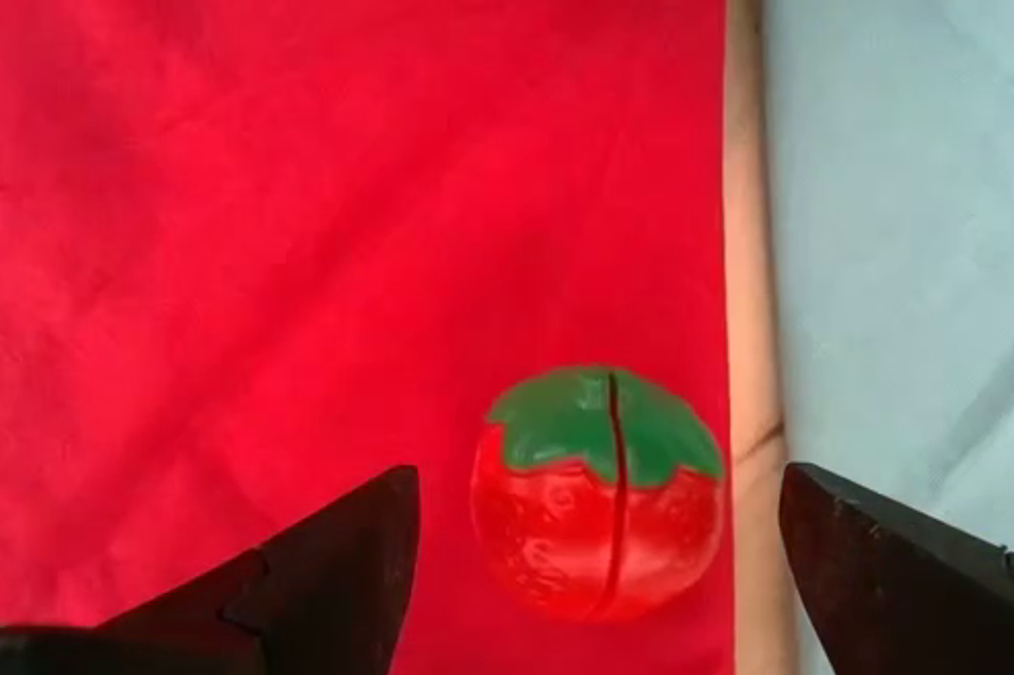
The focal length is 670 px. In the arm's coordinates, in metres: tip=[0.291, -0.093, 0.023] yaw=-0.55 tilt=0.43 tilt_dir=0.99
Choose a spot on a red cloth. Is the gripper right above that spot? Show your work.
Red cloth: at (229, 268)
Spot straight below the gripper: (584, 494)
Offset right in the image: about -0.072 m
Offset up in the image: about 0.045 m
Image right, in the arm's axes = (cos(yaw), sin(yaw)) = (cos(-0.55), sin(-0.55)) = (0.853, -0.523)
Image up, in the arm's axes = (-sin(yaw), cos(yaw)) = (0.523, 0.853)
Move = offset right * image right + offset up * image up = -0.072 * (0.853, -0.523) + 0.045 * (0.523, 0.853) = (-0.038, 0.076) m
Target = tip + move = (0.291, -0.093) + (-0.038, 0.076) = (0.253, -0.017) m
Distance to move = sqrt((-0.038)^2 + 0.076^2) = 0.085 m
Lined up (within 0.02 m)? 0.085 >= 0.02, so no
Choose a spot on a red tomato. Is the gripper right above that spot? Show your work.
Red tomato: at (601, 521)
Spot straight below the gripper: (584, 494)
Offset right in the image: about 0.002 m
Offset up in the image: about -0.003 m
Image right, in the arm's axes = (cos(yaw), sin(yaw)) = (cos(-0.55), sin(-0.55)) = (0.853, -0.523)
Image up, in the arm's axes = (-sin(yaw), cos(yaw)) = (0.523, 0.853)
Move = offset right * image right + offset up * image up = 0.002 * (0.853, -0.523) + (-0.003) * (0.523, 0.853) = (0.000, -0.004) m
Target = tip + move = (0.291, -0.093) + (0.000, -0.004) = (0.291, -0.097) m
Distance to move = sqrt(0.000^2 + (-0.004)^2) = 0.004 m
Lined up (within 0.02 m)? 0.004 < 0.02, so yes
